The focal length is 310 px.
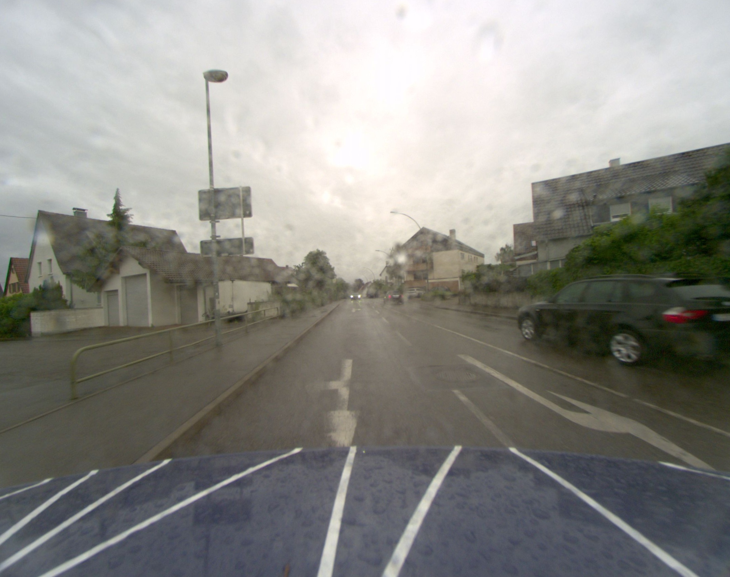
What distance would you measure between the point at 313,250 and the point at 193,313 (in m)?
54.6

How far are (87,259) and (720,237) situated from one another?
111ft

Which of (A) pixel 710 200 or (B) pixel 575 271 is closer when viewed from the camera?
(A) pixel 710 200

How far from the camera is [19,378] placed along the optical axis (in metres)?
7.17

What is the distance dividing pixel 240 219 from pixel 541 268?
13.7 metres

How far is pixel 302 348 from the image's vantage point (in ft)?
30.0

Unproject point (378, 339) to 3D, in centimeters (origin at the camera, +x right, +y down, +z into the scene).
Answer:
(41, 164, 991)

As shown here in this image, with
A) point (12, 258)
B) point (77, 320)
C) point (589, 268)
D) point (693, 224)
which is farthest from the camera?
point (12, 258)

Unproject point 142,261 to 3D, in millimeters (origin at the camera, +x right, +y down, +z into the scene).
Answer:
(-12949, -1558, 17611)

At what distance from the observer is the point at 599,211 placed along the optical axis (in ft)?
61.0

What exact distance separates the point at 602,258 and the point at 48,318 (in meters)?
30.4

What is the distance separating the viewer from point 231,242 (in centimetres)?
886

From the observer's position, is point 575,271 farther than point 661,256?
Yes

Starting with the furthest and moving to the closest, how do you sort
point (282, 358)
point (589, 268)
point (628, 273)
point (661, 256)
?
1. point (589, 268)
2. point (628, 273)
3. point (661, 256)
4. point (282, 358)

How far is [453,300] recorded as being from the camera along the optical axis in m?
29.0

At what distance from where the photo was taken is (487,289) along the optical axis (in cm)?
2036

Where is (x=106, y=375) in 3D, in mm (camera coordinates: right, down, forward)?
(-5879, 1986, 6817)

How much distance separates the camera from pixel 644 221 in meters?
10.9

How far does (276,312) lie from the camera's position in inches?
729

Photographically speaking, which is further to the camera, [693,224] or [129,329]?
[129,329]

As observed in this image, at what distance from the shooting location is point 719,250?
842 cm

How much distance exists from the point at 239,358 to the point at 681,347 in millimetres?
8334

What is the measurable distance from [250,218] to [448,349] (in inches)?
259
